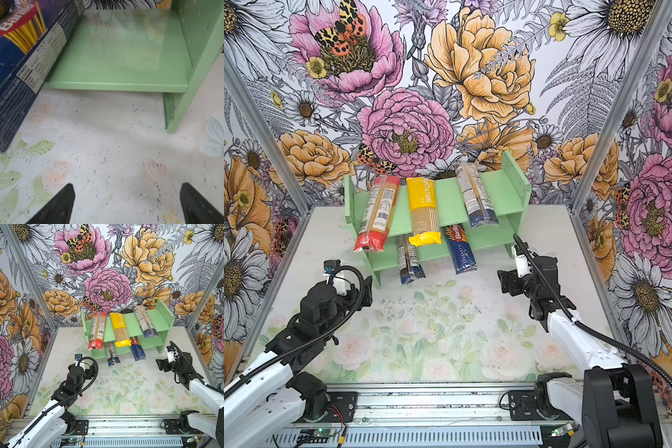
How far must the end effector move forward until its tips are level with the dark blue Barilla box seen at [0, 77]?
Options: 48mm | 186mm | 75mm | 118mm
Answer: 48mm
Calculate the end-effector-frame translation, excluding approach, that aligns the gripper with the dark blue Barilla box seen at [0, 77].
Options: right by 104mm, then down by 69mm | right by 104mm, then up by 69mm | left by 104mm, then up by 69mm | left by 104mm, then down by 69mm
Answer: left by 104mm, then up by 69mm
